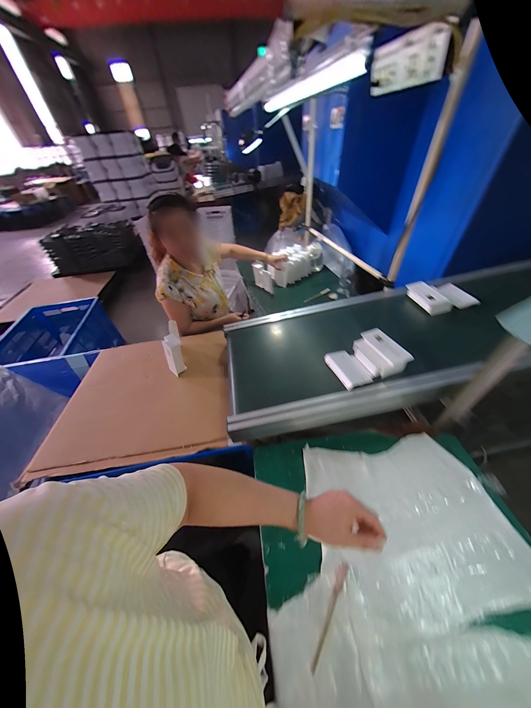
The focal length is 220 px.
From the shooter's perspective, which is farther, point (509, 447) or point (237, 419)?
point (509, 447)

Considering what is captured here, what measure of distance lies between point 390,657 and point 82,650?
545 millimetres

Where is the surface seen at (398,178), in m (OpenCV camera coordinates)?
(0.748, -0.985, 1.257)

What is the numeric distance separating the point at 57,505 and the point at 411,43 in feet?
4.582

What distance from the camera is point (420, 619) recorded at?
1.407 ft

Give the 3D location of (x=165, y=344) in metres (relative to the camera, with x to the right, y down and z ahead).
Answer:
(-0.369, -0.034, 0.826)

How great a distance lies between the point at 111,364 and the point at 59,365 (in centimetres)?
39.8

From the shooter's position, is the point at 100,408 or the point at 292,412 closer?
the point at 292,412

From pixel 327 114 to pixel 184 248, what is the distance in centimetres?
116.2

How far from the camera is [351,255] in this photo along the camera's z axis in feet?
4.383

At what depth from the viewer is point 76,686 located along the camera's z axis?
0.462 ft

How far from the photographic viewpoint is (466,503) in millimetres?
529

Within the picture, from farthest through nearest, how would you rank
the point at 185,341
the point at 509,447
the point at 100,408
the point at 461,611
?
the point at 509,447
the point at 185,341
the point at 100,408
the point at 461,611

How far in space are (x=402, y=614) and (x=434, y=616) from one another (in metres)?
0.061

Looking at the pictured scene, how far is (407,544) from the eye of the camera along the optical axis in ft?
1.645

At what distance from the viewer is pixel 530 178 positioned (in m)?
1.014

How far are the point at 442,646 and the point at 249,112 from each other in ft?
6.506

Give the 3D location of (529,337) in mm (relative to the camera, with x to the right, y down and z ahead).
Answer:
(353, -22, 299)

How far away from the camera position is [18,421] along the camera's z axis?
107.6cm

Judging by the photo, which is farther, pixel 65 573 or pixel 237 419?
pixel 237 419

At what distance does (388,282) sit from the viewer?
99.6 cm

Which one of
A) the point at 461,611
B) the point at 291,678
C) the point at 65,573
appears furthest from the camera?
the point at 461,611

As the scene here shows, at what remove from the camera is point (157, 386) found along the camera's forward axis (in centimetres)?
84.3
